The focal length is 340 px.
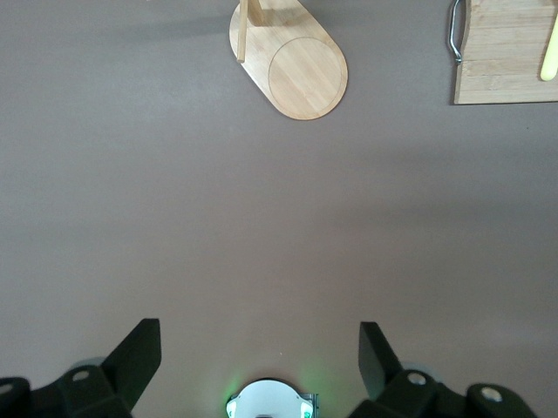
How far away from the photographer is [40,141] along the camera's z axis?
60.6cm

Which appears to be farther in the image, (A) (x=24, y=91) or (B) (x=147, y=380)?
(A) (x=24, y=91)

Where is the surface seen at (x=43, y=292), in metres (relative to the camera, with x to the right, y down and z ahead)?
(-0.492, 0.164, 0.690)

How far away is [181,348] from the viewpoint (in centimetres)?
71.4

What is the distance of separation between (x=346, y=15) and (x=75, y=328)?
0.80 m

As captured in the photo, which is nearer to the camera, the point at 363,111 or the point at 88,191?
the point at 363,111

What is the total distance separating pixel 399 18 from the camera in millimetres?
530

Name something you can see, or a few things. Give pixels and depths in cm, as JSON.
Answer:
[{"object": "wooden cutting board", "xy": [506, 52], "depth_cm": 52.1}]

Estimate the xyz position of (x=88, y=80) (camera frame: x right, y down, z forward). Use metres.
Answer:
(-0.332, -0.227, 0.575)

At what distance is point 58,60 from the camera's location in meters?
0.57

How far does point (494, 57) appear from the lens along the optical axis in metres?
0.52

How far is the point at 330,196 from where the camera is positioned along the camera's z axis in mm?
611

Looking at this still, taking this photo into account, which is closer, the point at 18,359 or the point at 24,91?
the point at 24,91

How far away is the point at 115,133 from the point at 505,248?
29.17 inches

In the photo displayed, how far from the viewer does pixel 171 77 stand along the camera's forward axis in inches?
22.37

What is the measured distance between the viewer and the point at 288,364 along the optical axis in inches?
28.04

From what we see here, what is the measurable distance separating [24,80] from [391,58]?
0.62 m

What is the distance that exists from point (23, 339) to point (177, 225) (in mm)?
445
